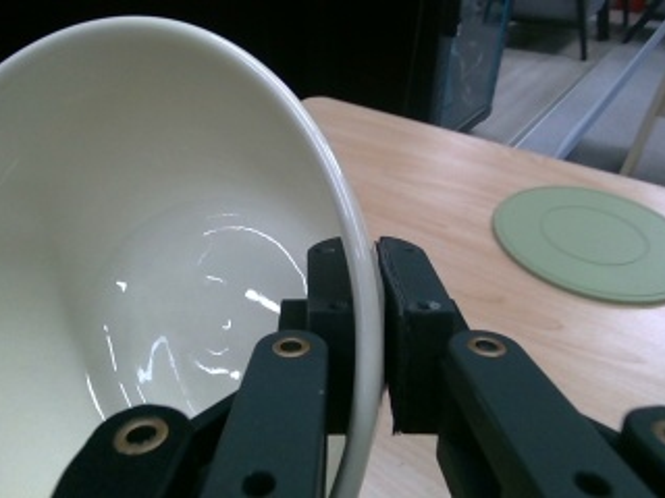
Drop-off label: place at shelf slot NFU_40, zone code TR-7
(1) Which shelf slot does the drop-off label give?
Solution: The label gives shelf slot NFU_40.
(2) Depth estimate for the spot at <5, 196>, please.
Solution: Measured from the camera, the spot at <5, 196> is 6.2 inches away.
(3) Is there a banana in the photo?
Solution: No, there isn't.
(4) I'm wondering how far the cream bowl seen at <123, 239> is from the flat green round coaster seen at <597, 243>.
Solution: The flat green round coaster seen at <597, 243> and the cream bowl seen at <123, 239> are 14.3 inches apart.
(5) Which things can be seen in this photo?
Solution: A cream bowl, a dark gripper, a flat round green mat and a light wooden table are in view, with part of a room behind.
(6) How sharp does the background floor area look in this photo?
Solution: The background floor area looks somewhat soft and grainy.
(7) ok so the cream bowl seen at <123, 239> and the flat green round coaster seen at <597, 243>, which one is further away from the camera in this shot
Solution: From the camera's viewpoint, the farther of the cream bowl seen at <123, 239> and the flat green round coaster seen at <597, 243> is the flat green round coaster.
